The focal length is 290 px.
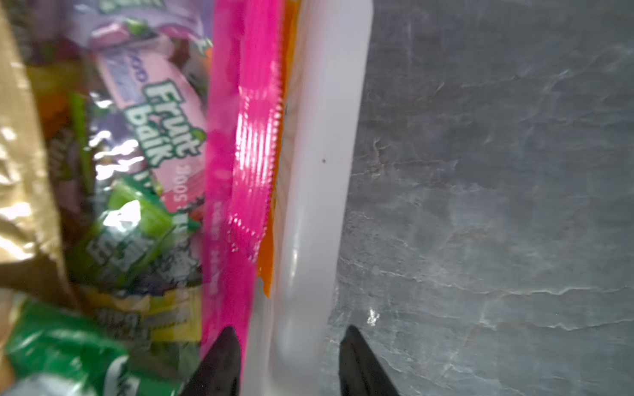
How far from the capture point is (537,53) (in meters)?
0.171

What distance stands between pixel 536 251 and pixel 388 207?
0.290 ft

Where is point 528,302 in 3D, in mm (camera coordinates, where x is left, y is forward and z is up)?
(-129, 197, -60)

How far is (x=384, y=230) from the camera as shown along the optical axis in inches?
7.70

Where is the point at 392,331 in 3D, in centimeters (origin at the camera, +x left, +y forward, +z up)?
(-5.0, 20.7, -8.4)

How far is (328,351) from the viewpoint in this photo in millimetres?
215

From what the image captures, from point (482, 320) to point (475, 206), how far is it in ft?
0.231

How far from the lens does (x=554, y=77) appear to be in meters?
0.172

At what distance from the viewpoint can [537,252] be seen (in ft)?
0.625

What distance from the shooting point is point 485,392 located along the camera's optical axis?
21.0 centimetres

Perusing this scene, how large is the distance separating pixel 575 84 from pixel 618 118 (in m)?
0.028

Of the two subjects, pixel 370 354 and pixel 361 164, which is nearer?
pixel 370 354

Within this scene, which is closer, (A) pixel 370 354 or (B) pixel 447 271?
(A) pixel 370 354

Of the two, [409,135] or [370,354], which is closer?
[370,354]

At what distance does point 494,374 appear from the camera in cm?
20.7

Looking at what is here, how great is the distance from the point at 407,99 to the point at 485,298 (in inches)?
4.99

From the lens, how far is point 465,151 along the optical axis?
0.600 ft
